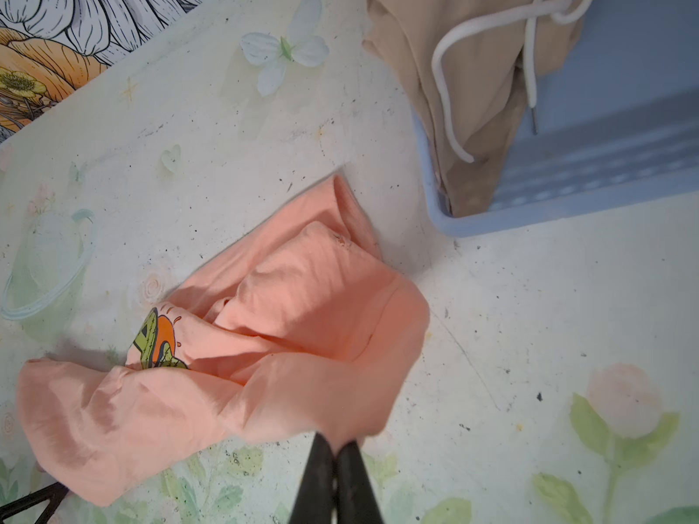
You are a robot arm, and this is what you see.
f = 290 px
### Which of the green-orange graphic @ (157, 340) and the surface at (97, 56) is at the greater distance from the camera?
I'd go with the surface at (97, 56).

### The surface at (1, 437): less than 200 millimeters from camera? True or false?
false

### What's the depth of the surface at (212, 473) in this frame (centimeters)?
30.7 centimeters, roughly.

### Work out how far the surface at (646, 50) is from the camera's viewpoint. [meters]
The surface at (646, 50) sits about 0.224 meters away.

